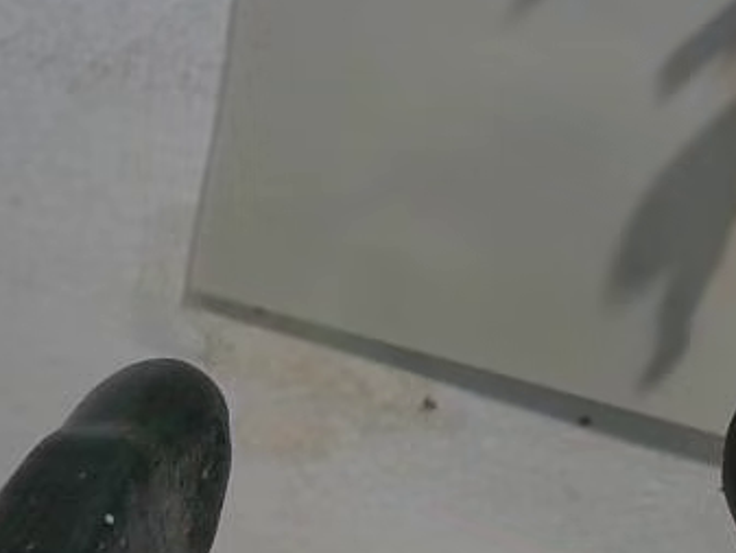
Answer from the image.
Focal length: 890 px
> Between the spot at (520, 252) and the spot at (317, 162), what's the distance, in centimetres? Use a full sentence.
The segment joining the spot at (520, 252) and the spot at (317, 162) has a length of 7.1 centimetres.
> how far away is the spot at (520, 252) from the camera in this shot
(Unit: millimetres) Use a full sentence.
The camera sees the spot at (520, 252) at a depth of 279 millimetres.
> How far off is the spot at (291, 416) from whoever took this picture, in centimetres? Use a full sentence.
Looking through the camera, the spot at (291, 416) is about 31.3 centimetres away.
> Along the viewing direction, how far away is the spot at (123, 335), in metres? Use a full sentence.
Seen from the camera, the spot at (123, 335) lies at a depth of 0.322 metres.
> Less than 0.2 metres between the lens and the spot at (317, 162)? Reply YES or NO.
NO
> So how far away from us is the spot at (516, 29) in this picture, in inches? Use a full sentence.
In camera coordinates, the spot at (516, 29) has a depth of 10.4 inches.
